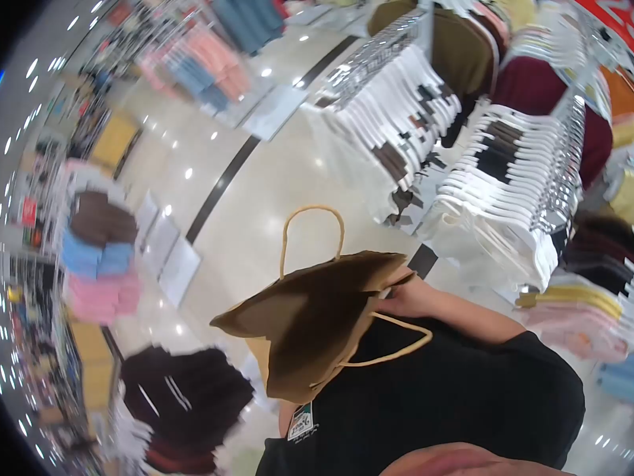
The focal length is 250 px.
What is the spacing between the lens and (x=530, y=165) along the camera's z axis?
0.359 m

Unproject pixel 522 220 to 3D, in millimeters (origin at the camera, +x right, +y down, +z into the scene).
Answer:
(382, -35, 337)

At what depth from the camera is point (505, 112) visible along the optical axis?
17.15 inches

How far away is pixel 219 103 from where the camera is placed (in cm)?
152.6

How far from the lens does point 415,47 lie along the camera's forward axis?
458mm

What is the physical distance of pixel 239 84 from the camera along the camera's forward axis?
56.16 inches

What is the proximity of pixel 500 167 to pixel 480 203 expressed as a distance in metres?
0.114

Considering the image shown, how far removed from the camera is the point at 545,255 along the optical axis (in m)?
0.363

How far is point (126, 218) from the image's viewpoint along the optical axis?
1.373 meters

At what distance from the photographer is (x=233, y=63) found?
1233mm

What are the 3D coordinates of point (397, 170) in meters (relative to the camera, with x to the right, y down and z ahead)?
(0.184, -0.157, 0.527)

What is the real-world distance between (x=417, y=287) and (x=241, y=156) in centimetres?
218.0

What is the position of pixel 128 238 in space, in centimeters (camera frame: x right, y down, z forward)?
(-138.1, -0.1, 138.5)

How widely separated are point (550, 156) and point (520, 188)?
0.386 ft

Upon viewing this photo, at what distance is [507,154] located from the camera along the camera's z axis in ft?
1.364
